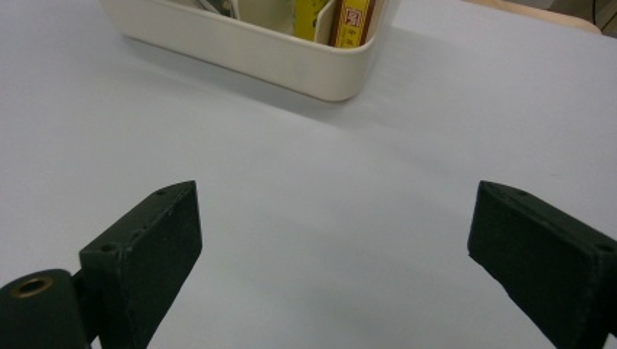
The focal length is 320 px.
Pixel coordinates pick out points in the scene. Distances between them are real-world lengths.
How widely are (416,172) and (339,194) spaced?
0.053 metres

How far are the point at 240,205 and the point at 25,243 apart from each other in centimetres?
11.0

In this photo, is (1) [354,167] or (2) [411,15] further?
(2) [411,15]

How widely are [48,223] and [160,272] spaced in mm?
143

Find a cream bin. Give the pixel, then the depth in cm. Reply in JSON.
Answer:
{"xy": [249, 54], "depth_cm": 21.4}

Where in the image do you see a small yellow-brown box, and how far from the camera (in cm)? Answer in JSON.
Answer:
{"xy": [352, 16], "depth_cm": 19.6}

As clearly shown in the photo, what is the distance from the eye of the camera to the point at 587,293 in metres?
0.062

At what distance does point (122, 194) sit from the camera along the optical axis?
0.591ft

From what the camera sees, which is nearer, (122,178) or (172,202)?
(172,202)

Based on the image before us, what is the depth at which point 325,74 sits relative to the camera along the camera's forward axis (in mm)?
202

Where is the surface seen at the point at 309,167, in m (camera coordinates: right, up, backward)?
(0.001, 0.004, -0.197)

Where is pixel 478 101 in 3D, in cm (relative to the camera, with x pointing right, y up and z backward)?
(13.0, 5.6, -24.0)

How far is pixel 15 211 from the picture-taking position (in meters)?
0.171

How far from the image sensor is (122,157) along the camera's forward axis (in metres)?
0.195

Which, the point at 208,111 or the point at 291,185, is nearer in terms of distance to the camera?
the point at 291,185

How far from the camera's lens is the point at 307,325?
5.74 inches

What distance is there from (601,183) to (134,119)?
12.16 inches

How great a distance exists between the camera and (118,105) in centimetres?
22.0

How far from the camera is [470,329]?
14.8cm
